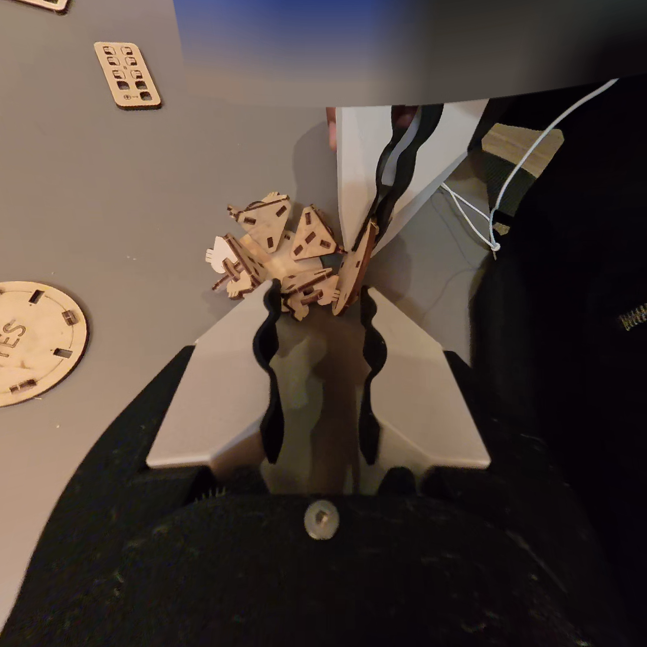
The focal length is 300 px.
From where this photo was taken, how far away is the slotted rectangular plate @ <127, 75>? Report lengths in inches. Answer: 7.2in
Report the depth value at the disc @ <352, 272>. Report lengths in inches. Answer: 5.4in
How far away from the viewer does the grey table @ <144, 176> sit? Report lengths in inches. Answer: 6.6in
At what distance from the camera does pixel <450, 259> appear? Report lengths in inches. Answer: 8.6in
